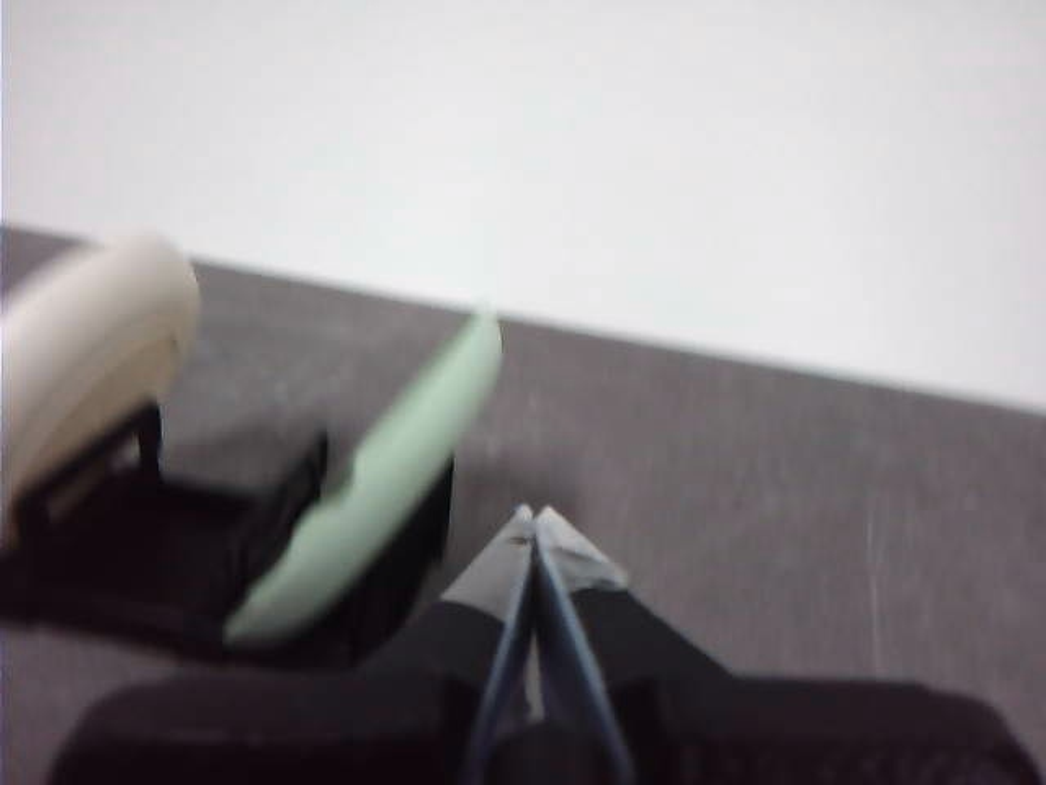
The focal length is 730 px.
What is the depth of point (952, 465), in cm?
62.4
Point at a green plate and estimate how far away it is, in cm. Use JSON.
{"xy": [366, 481], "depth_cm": 26.6}
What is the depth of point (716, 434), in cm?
62.4
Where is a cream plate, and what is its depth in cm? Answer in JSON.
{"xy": [82, 367], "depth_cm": 31.7}
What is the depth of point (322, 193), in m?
0.787
